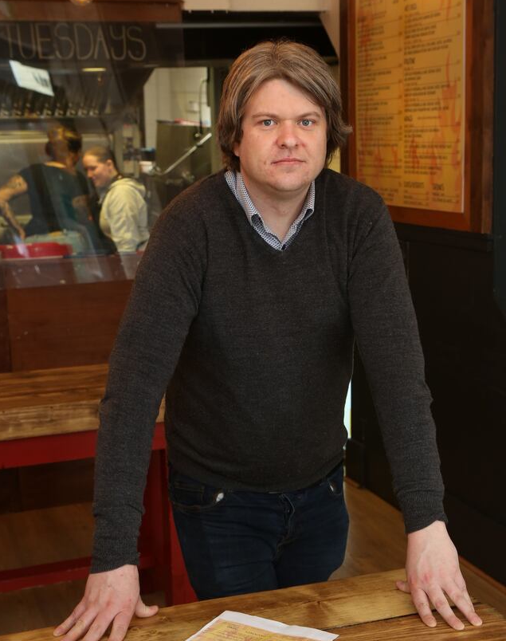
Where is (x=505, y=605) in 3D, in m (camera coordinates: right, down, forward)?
(0.95, 1.07, 3.57)

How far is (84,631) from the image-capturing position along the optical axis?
1.58 m

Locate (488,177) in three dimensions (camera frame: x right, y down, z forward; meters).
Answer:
(0.90, -0.55, 3.59)

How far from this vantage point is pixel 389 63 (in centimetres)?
420

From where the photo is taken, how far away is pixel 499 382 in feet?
12.0

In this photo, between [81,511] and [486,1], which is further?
[81,511]

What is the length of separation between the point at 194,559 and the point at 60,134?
11.0 ft

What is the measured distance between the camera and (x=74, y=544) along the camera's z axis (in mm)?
4307

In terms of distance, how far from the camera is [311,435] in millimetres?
1919

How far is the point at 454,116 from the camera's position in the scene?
12.3ft

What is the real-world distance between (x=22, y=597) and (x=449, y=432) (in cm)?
186

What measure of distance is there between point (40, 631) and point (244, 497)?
479 millimetres

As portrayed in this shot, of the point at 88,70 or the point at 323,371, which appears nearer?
the point at 323,371

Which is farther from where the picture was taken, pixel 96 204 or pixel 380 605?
pixel 96 204

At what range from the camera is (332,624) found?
1621 mm

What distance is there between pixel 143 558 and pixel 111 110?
248 centimetres

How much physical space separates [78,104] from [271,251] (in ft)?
11.0

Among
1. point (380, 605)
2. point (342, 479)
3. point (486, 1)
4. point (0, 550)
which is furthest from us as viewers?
point (0, 550)

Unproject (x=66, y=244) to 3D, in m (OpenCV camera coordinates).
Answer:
(-0.95, -0.39, 4.88)

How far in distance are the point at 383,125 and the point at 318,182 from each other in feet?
8.17

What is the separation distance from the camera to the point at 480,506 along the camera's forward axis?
385 centimetres

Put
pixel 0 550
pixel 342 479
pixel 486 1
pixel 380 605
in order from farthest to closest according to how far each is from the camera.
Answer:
pixel 0 550
pixel 486 1
pixel 342 479
pixel 380 605

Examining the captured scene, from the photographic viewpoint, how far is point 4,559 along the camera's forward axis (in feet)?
13.7
